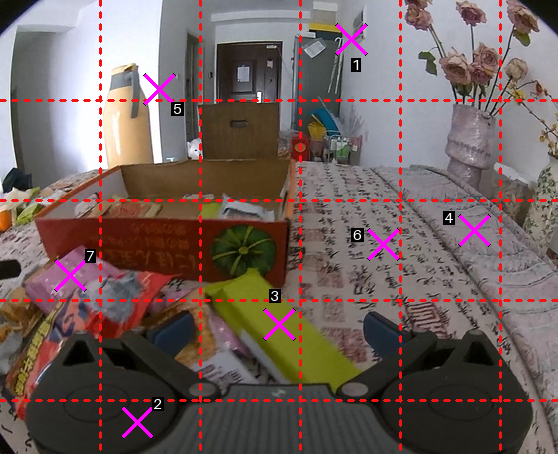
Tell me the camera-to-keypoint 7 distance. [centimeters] about 17.6 centimeters
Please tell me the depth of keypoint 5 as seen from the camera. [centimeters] about 216.6 centimeters
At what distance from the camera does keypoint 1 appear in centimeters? about 187.9 centimeters
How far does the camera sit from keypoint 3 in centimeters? about 16.1 centimeters
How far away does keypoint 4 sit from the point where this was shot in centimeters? about 35.2 centimeters
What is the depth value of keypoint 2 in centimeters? about 3.9 centimeters
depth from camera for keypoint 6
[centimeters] about 31.5 centimeters
